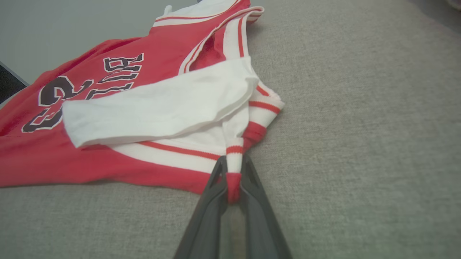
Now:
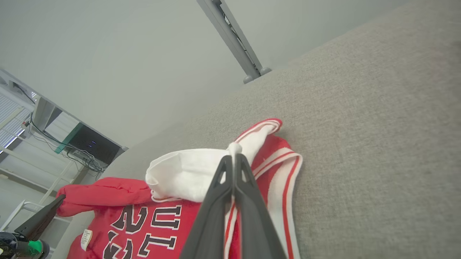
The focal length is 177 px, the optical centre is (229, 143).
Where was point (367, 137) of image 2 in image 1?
[326, 35]
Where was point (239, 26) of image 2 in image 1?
out of view
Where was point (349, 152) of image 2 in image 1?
[311, 44]
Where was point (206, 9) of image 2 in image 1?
out of view
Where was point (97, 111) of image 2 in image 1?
out of view
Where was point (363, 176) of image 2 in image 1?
[323, 57]
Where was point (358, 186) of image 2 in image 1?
[318, 63]
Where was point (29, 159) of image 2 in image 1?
out of view
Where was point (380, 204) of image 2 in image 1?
[336, 71]
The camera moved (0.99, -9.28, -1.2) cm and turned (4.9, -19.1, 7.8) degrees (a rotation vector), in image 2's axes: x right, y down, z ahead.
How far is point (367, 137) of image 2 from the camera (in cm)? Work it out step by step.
Match in image 1: (326, 35)
Lens distortion: small
With the camera's turn undone = (326, 35) rotated by (-4.9, 19.1, -7.8) degrees = (393, 11)
Parallax in y = 11 - 137 = -126 px
Pixels from centre = 11 - 143 = -132 px
Depth = (focal length * move down - pixels from centre * move ahead) / parallax = (177 * (-9.28) - (-132) * (-1.2)) / (-126) = (-1642.56 - 158.4) / (-126) = -1800.96 / (-126) = 14.3 cm
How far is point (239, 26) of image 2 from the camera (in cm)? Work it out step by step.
Match in image 1: out of view, so can't triangulate
Estimated depth: about 54.7 cm
